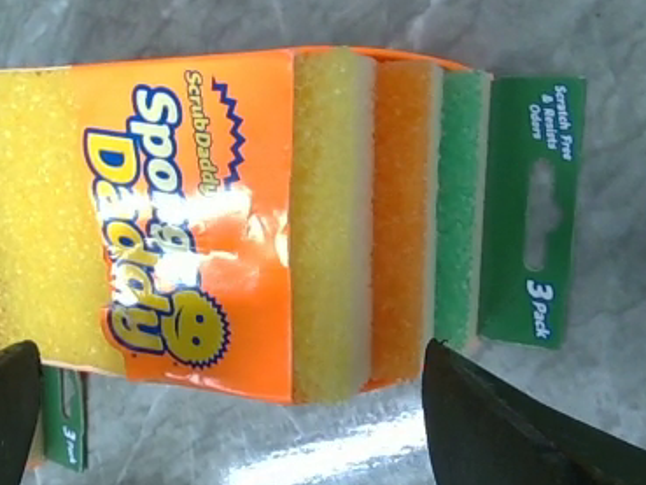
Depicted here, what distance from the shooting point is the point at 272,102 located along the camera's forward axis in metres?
0.129

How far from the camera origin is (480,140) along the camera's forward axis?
17.1 cm

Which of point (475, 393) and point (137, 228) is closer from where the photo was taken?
point (475, 393)

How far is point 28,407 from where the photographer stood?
0.134 m

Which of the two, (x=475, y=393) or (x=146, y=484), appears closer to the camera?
(x=475, y=393)

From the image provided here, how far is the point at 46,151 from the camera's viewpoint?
15.1 cm

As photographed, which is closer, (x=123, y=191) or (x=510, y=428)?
(x=510, y=428)

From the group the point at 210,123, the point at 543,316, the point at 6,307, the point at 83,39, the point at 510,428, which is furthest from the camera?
the point at 83,39

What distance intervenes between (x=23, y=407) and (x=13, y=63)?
0.150 m

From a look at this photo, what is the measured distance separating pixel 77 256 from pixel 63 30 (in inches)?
4.29

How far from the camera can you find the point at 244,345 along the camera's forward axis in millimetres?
139

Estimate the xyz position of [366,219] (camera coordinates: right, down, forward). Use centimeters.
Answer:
(0.9, -0.5, 14.3)

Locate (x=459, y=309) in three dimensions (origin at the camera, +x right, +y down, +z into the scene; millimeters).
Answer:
(33, 16, 172)

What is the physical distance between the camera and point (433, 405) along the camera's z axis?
5.51 inches

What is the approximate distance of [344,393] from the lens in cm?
14.2

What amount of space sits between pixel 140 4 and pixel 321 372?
13.8cm

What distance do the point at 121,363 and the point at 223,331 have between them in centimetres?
2.9

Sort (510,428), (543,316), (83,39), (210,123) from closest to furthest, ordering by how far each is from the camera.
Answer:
(510,428) → (210,123) → (543,316) → (83,39)

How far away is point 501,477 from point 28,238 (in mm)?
116

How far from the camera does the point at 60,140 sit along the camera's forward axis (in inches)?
5.88

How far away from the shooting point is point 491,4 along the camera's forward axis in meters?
0.178

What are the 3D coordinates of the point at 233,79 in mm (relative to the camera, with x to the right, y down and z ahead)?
(-17, -31, 131)
